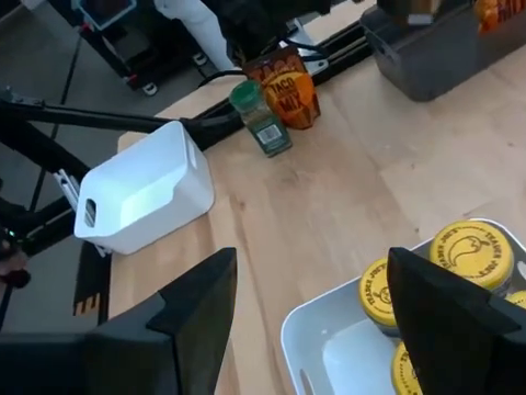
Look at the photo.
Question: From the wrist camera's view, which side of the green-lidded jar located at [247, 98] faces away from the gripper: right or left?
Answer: left

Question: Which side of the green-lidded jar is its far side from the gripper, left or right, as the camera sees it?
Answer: left

